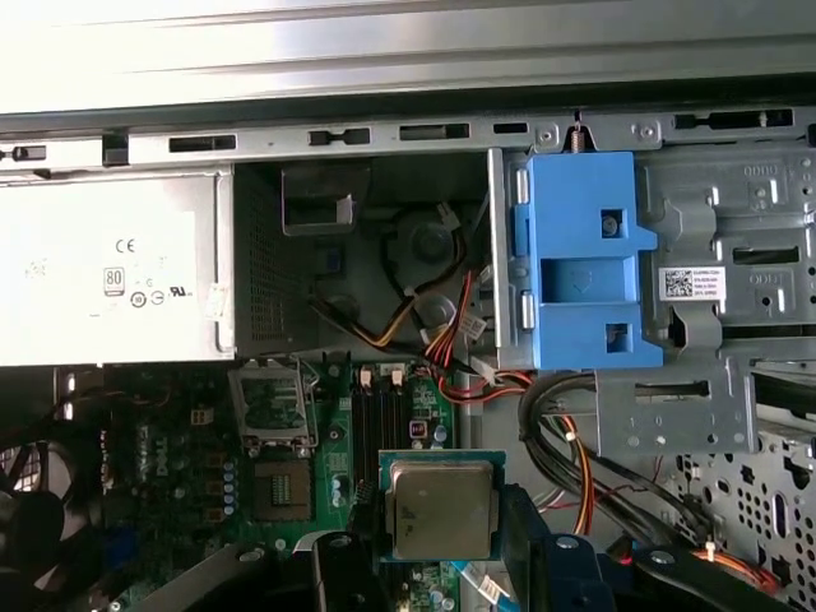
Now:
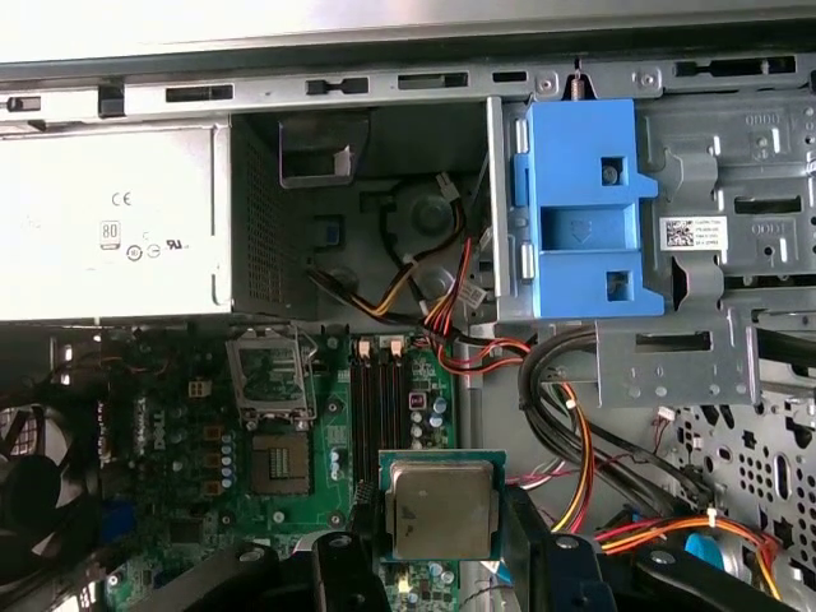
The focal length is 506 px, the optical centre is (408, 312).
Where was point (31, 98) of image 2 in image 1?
[36, 147]
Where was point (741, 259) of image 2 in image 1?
[739, 309]
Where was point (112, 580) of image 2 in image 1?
[115, 606]
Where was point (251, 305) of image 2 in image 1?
[254, 348]
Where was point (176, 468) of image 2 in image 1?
[178, 495]
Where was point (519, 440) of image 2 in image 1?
[519, 467]
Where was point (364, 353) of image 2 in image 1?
[365, 383]
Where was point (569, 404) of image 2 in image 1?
[569, 436]
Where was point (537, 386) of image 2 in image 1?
[537, 420]
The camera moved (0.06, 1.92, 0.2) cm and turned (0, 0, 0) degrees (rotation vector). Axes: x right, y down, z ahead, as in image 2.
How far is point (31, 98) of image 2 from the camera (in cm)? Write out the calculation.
In image 1: (36, 147)
Lens distortion: small
With the camera's turn undone = (36, 147) rotated by (0, 0, 0) degrees = (36, 147)
Shift in y = 147 − 98 = 49 px
Pixels from centre = 147 − 312 = -165 px
Depth = (focal length × move down − pixels from centre × move ahead) / shift = (506 × 1.92 − (-165) × 0.2) / 49 = (971.52 − (-33)) / 49 = 1004.52 / 49 = 20.5 cm
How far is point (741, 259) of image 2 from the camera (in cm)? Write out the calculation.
In image 1: (739, 309)
Lens distortion: small
With the camera's turn undone = (739, 309) rotated by (0, 0, 0) degrees = (739, 309)
Shift in y = 309 − 259 = 50 px
Pixels from centre = 309 − 312 = -3 px
Depth = (focal length × move down − pixels from centre × move ahead) / shift = (506 × 1.92 − (-3) × 0.2) / 50 = (971.52 − (-0.6)) / 50 = 972.12 / 50 = 19.4 cm
